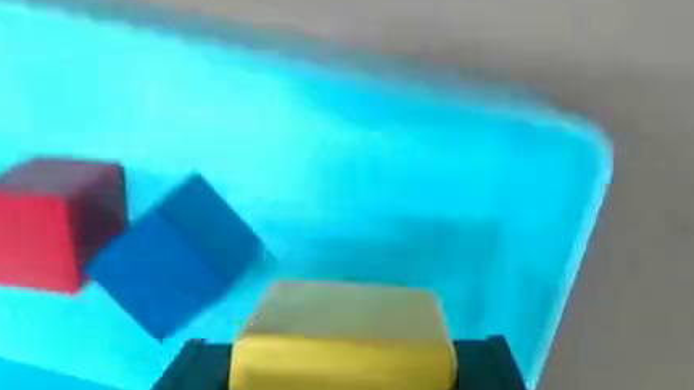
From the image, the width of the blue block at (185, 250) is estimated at 4.7 centimeters.
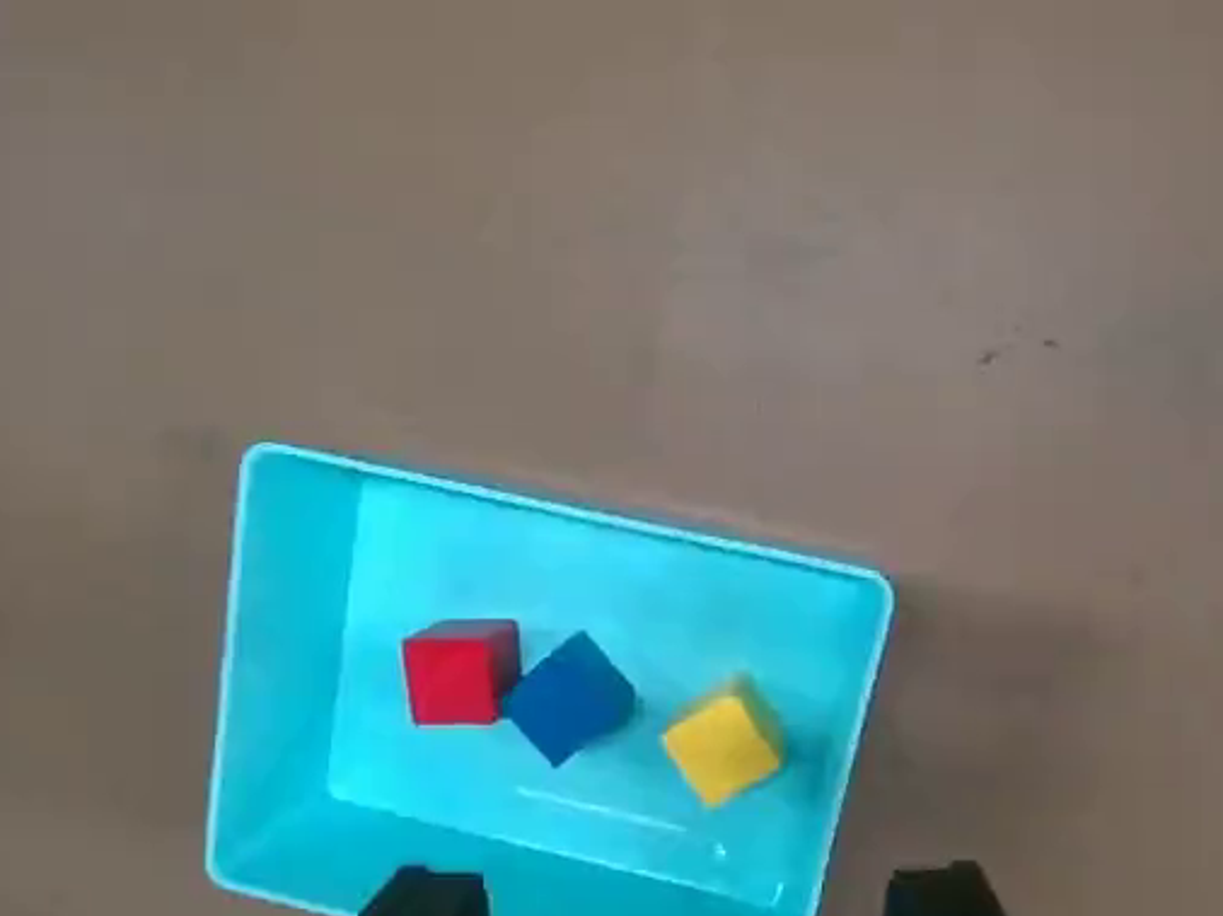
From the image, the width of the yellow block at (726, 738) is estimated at 5.8 centimeters.
